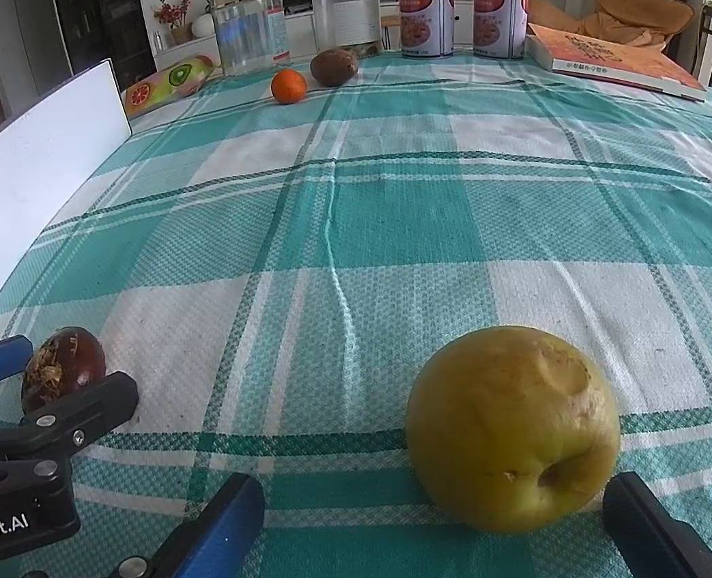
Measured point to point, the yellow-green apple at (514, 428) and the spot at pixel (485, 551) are 1.7 inches apart.
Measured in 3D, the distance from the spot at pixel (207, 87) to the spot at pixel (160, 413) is 19.2 inches.
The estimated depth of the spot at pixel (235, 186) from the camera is 9.7 inches.
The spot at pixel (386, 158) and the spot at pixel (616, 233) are 5.3 inches apart.
